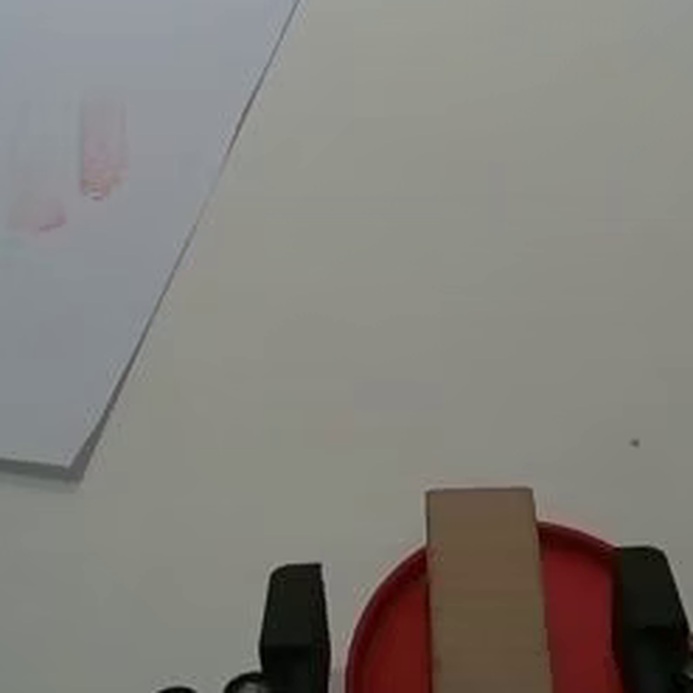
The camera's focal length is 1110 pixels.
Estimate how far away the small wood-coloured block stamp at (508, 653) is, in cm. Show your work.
Real size ≈ 1.7 cm
Endpoints: (432, 657), (549, 652)
Size in pixels = √((549 − 432)² + (657 − 652)²) = 117 px
Depth = focal length × real size ÷ size in pixels = 1110 × 1.7 ÷ 117 = 16.1 cm
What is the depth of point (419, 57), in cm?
32.9
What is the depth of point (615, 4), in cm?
35.0
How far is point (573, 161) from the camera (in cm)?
30.3
